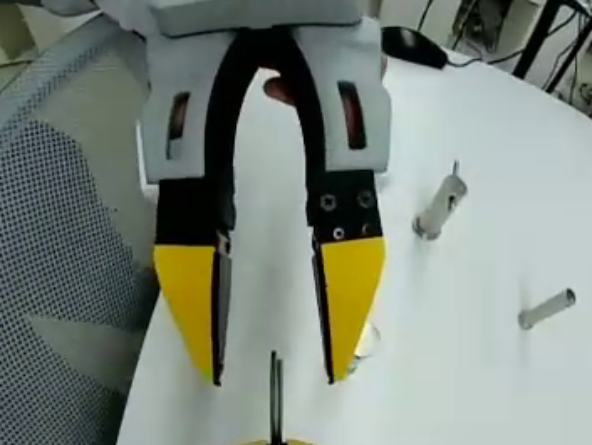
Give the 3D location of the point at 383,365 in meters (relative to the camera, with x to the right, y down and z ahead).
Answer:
(0.064, 0.099, 0.233)

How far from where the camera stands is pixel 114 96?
0.24 m

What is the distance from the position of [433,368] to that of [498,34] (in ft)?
7.83

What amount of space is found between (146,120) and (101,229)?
166 mm

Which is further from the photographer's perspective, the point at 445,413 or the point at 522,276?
the point at 522,276

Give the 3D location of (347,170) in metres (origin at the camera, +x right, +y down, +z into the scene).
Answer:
(0.017, -0.017, 0.111)

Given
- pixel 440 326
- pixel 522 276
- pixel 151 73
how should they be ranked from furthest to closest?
pixel 522 276
pixel 440 326
pixel 151 73

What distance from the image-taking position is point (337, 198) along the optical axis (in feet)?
0.36

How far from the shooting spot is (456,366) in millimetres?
234

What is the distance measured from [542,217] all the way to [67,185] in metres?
0.45

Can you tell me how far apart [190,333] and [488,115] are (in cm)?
45.1

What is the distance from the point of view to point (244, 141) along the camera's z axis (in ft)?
1.09

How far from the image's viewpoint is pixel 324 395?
0.717 feet

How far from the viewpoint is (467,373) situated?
9.14 inches

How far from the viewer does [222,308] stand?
113 mm

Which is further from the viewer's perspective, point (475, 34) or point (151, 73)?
point (475, 34)

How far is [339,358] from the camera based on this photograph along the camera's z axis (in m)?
0.11

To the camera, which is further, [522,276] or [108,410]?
[522,276]

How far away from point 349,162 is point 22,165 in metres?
0.21

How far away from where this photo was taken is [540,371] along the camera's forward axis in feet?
0.77

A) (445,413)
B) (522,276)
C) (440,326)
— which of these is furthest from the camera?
(522,276)

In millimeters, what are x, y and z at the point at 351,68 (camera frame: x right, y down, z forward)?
(20, -55, 115)

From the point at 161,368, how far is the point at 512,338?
0.28m
